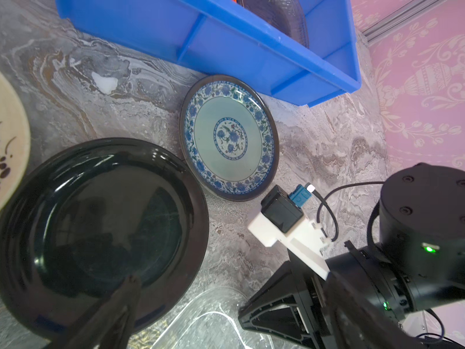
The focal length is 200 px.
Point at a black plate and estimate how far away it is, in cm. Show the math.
Position in the image: (99, 217)
Edges: (37, 167), (163, 315)
Size in pixels = sqrt((163 - 37)**2 + (315 - 167)**2) = 194 px
Real size ~ 14.5 cm
Distance = focal length * real size / size in pixels = 200 * 14.5 / 194 = 14.9 cm
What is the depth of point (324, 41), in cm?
32.9
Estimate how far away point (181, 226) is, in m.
0.20
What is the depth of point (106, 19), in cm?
16.6
